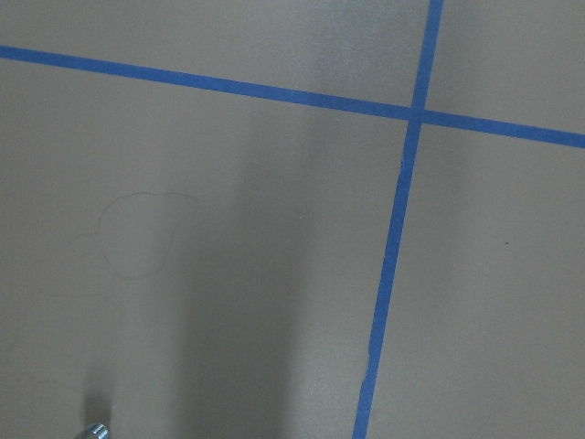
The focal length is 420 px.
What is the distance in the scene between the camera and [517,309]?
316 mm

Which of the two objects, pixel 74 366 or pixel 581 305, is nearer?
pixel 581 305

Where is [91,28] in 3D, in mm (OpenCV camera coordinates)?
(-161, -152, 337)

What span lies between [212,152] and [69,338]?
189 mm

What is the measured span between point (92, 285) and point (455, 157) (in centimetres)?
30.1

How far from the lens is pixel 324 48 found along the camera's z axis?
32.6 centimetres

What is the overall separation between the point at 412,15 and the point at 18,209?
34.8 centimetres

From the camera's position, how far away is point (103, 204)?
33.7 centimetres

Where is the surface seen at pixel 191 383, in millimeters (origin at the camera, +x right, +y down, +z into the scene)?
(-80, 131, 332)

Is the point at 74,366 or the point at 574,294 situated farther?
the point at 74,366

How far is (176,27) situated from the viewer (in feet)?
1.09

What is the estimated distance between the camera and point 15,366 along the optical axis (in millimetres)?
341

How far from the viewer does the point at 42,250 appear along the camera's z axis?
34.0 cm

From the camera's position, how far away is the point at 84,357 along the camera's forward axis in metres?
0.34

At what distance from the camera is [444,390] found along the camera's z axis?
320mm

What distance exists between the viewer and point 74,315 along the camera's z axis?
33.8cm

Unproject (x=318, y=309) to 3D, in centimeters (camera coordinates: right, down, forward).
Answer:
(2.0, 7.1, 32.6)

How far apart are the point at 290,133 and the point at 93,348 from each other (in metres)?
0.23

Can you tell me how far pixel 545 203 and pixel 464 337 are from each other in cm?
11.7

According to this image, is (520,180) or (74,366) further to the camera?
(74,366)

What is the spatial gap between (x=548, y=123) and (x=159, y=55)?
0.30 meters
